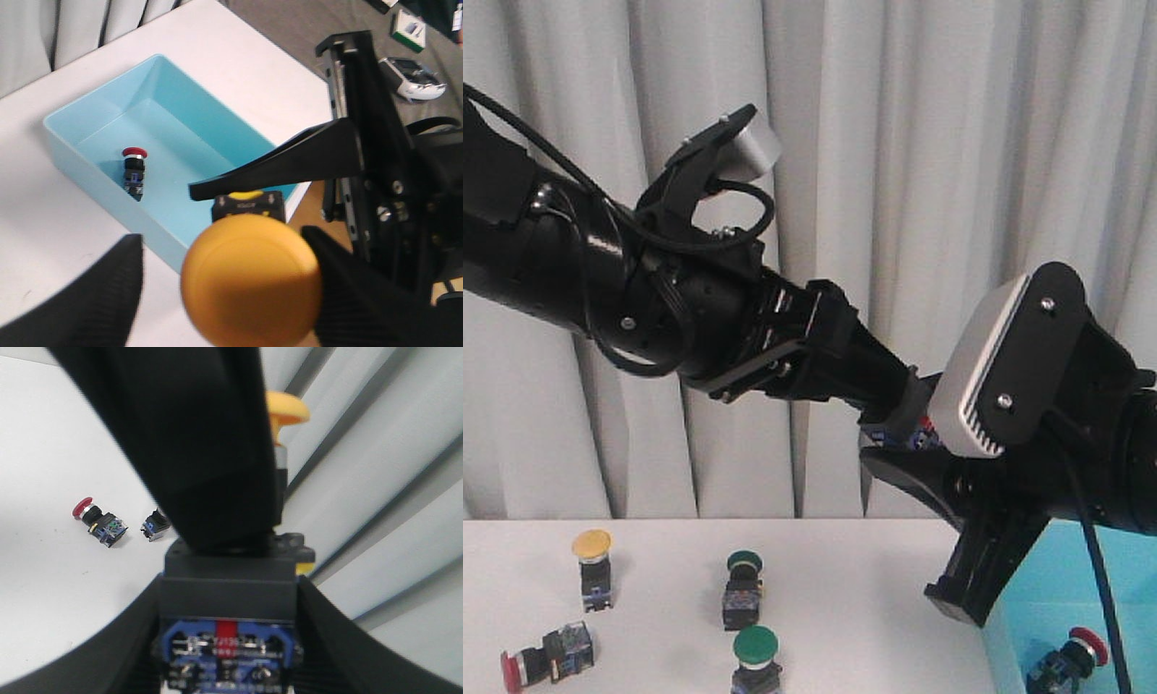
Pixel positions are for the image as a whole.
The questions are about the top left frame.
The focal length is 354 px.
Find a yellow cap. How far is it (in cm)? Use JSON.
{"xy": [249, 277], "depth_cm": 9.0}
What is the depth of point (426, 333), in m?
0.068
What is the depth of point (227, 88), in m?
0.749
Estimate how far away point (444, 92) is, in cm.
107.2
